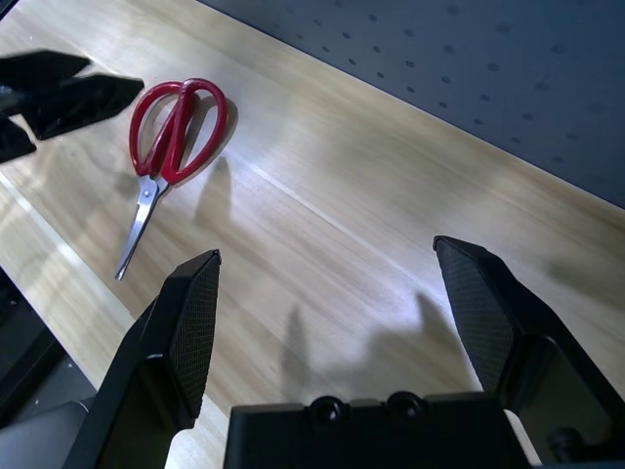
Is point (263, 113) less than 40 cm out from the lens? Yes
Which one's nearer, point (166, 408) or point (447, 408)? Point (447, 408)
Measure how far point (502, 374) and point (194, 190) are from each other. A rough figure will do. 25 cm
Give me the range from the camera to point (194, 190). A rough figure will do. 29 cm
What is the distance between the camera and point (502, 374)? A rough figure will do. 9 cm
